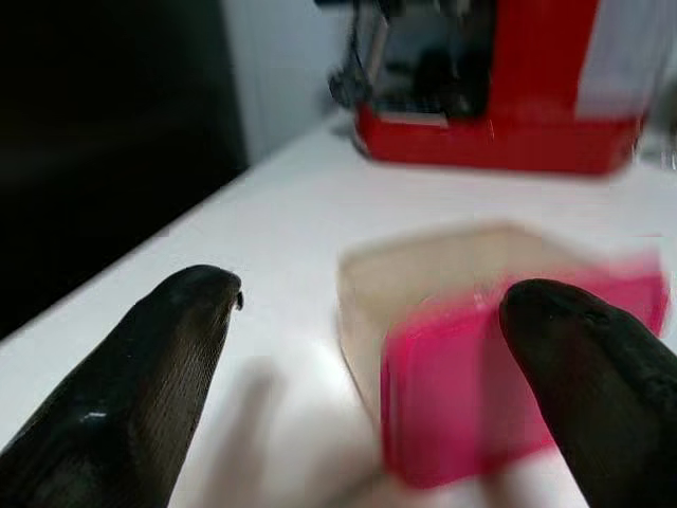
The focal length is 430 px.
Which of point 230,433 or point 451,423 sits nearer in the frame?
point 451,423

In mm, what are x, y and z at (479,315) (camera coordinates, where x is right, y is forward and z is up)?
(36, 105, -17)

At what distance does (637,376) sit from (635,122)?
0.381 meters

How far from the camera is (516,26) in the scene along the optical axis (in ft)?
1.098

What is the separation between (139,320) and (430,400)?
0.077 metres

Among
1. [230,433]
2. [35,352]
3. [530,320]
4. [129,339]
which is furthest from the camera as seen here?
[35,352]

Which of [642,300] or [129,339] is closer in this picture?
[129,339]

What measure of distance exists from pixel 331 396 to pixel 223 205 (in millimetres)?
223

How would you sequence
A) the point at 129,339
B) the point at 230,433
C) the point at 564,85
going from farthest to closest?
the point at 564,85 → the point at 230,433 → the point at 129,339

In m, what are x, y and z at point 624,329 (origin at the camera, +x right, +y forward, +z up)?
(0.048, 0.070, -0.014)

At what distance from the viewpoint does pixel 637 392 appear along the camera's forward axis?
61mm

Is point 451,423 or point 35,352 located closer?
point 451,423

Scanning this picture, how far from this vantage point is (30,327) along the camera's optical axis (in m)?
0.222

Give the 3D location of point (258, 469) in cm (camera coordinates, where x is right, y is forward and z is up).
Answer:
(-2.7, 14.9, -7.8)

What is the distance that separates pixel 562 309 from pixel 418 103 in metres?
0.419

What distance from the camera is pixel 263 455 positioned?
153 mm

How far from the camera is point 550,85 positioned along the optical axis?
34.6 cm

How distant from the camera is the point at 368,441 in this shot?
6.14 inches

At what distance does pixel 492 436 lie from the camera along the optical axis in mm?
129

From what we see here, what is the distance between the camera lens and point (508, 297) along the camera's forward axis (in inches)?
3.80

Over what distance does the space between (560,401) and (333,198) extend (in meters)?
0.295

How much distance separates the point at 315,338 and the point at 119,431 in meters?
0.154

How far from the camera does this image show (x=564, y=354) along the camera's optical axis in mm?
78
